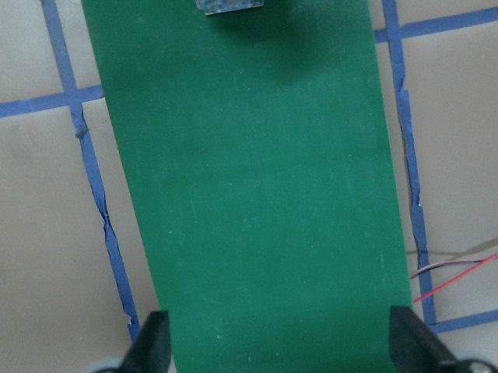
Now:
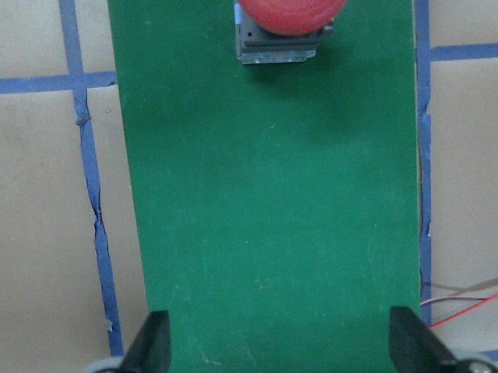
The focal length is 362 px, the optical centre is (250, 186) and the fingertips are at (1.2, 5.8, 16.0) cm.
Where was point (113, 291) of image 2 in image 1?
[128, 288]
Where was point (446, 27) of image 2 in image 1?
[413, 4]
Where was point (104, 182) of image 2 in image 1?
[108, 187]
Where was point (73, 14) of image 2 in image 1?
[61, 35]
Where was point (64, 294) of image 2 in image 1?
[84, 294]
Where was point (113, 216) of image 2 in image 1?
[119, 218]
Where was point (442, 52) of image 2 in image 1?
[411, 29]
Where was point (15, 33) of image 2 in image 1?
[11, 60]
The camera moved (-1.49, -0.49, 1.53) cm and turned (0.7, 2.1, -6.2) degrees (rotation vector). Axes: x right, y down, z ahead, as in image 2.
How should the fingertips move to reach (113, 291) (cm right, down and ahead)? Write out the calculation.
Same point in image 1: (128, 288)
Lens distortion: small
Corrected for the turn = (128, 288) rotated by (-0.7, -2.1, 6.2) degrees = (102, 279)
Disparity in y = 279 - 291 = -12 px
Pixels from centre = 279 - 186 = 93 px
Depth = (focal length * move down - pixels from centre * move ahead) / disparity = (362 * (-0.49) - 93 * 1.53) / (-12) = (-177.38 - 142.29) / (-12) = -319.67 / (-12) = 26.6 cm
Right of the camera = (x - centre x) * depth / focal length = (113 - 250) * 26.6 / 362 = -10.1 cm
Down from the camera = (y - centre y) * depth / focal length = (291 - 186) * 26.6 / 362 = 7.7 cm
Offset = (right, down, depth) - fingertips = (-10.1, 7.7, 26.6) - (1.2, 5.8, 16.0) = (-11.3, 1.9, 10.6) cm
Would the fingertips close on that exact spot? no
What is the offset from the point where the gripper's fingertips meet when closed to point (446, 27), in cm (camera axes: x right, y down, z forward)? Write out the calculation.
Same point in image 1: (413, 4)
Lens distortion: small
Corrected for the turn = (413, 4) rotated by (-0.7, -2.1, 6.2) degrees = (414, 30)
Disparity in x = 414 - 446 = -32 px
Pixels from centre = 414 - 250 = 164 px
Depth = (focal length * move right - pixels from centre * move ahead) / disparity = (362 * (-1.49) - 164 * 1.53) / (-32) = (-539.38 - 250.92) / (-32) = -790.3 / (-32) = 24.7 cm
Right of the camera = (x - centre x) * depth / focal length = (446 - 250) * 24.7 / 362 = 13.4 cm
Down from the camera = (y - centre y) * depth / focal length = (27 - 186) * 24.7 / 362 = -10.8 cm
Offset = (right, down, depth) - fingertips = (13.4, -10.8, 24.7) - (1.2, 5.8, 16.0) = (12.2, -16.6, 8.7) cm
Would the fingertips close on that exact spot? no
